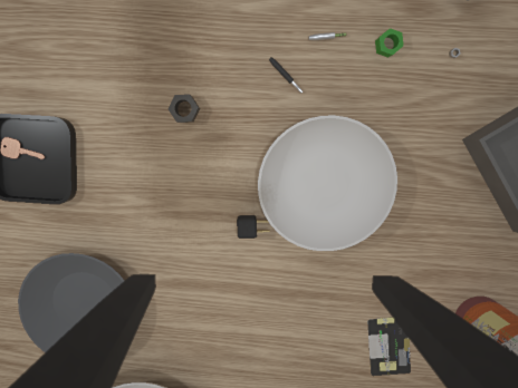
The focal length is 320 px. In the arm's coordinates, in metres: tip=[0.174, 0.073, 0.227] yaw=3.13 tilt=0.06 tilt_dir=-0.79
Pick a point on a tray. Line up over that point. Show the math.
Tray: at (28, 168)
Going straight down, the gripper lands at: (252, 174)
Error right in the image ≈ -0.295 m
Error up in the image ≈ 0.008 m
Image right, in the arm's axes = (cos(yaw), sin(yaw)) = (cos(3.13), sin(3.13)) = (-1.000, 0.012)
Image up, in the arm's axes = (-sin(yaw), cos(yaw)) = (-0.012, -1.000)
Move = error right * image right + error up * image up = -0.295 * (-1.000, 0.012) + 0.008 * (-0.012, -1.000) = (0.295, -0.012) m
Target = tip + move = (0.174, 0.073) + (0.295, -0.012) = (0.469, 0.061) m
Length of the move = sqrt(0.295^2 + (-0.012)^2) = 0.295 m
Lined up before the move (within 0.02 m)? 0.295 >= 0.02, so no
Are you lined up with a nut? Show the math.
Nut: at (175, 105)
Going straight down, the gripper lands at: (252, 174)
Error right in the image ≈ -0.094 m
Error up in the image ≈ 0.086 m
Image right, in the arm's axes = (cos(yaw), sin(yaw)) = (cos(3.13), sin(3.13)) = (-1.000, 0.012)
Image up, in the arm's axes = (-sin(yaw), cos(yaw)) = (-0.012, -1.000)
Move = error right * image right + error up * image up = -0.094 * (-1.000, 0.012) + 0.086 * (-0.012, -1.000) = (0.093, -0.087) m
Target = tip + move = (0.174, 0.073) + (0.093, -0.087) = (0.267, -0.014) m
Length of the move = sqrt(0.093^2 + (-0.087)^2) = 0.127 m
Lined up (within 0.02 m)? 0.127 >= 0.02, so no
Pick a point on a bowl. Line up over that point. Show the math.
Bowl: at (327, 183)
Going straight down, the gripper lands at: (252, 174)
Error right in the image ≈ 0.094 m
Error up in the image ≈ -0.010 m
Image right, in the arm's axes = (cos(yaw), sin(yaw)) = (cos(3.13), sin(3.13)) = (-1.000, 0.012)
Image up, in the arm's axes = (-sin(yaw), cos(yaw)) = (-0.012, -1.000)
Move = error right * image right + error up * image up = 0.094 * (-1.000, 0.012) + (-0.010) * (-0.012, -1.000) = (-0.094, 0.011) m
Target = tip + move = (0.174, 0.073) + (-0.094, 0.011) = (0.080, 0.084) m
Length of the move = sqrt((-0.094)^2 + 0.011^2) = 0.095 m
Lined up before the move (within 0.02 m)? 0.095 >= 0.02, so no
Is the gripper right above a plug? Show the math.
Plug: at (285, 74)
Going straight down, the gripper lands at: (252, 174)
Error right in the image ≈ 0.038 m
Error up in the image ≈ 0.122 m
Image right, in the arm's axes = (cos(yaw), sin(yaw)) = (cos(3.13), sin(3.13)) = (-1.000, 0.012)
Image up, in the arm's axes = (-sin(yaw), cos(yaw)) = (-0.012, -1.000)
Move = error right * image right + error up * image up = 0.038 * (-1.000, 0.012) + 0.122 * (-0.012, -1.000) = (-0.039, -0.122) m
Target = tip + move = (0.174, 0.073) + (-0.039, -0.122) = (0.135, -0.049) m
Length of the move = sqrt((-0.039)^2 + (-0.122)^2) = 0.128 m
Lined up (within 0.02 m)? 0.128 >= 0.02, so no
